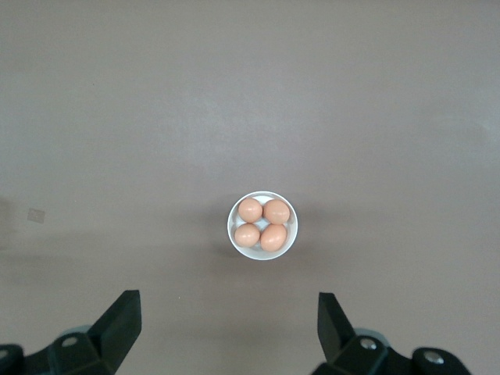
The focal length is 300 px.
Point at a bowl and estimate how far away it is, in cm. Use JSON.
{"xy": [255, 253], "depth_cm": 52.9}
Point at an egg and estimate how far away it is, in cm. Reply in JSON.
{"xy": [273, 237], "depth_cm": 51.8}
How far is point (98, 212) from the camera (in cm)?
55.5
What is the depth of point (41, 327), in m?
0.571
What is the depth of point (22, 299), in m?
0.565
